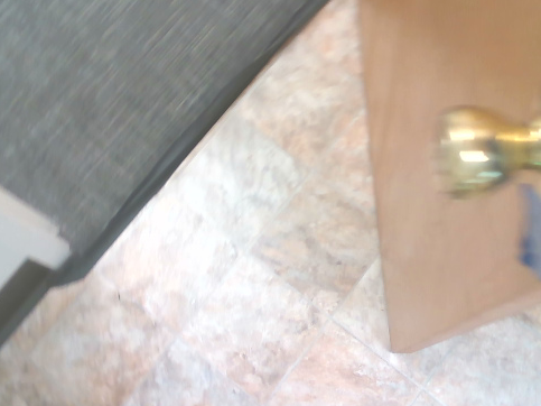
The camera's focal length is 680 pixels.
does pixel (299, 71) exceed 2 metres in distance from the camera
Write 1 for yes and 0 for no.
0
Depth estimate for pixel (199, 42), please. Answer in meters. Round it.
1.2 metres
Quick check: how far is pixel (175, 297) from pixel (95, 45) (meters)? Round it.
0.5 metres
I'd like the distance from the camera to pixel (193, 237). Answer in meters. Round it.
1.2 metres
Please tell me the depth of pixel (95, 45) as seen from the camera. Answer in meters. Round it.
1.3 metres
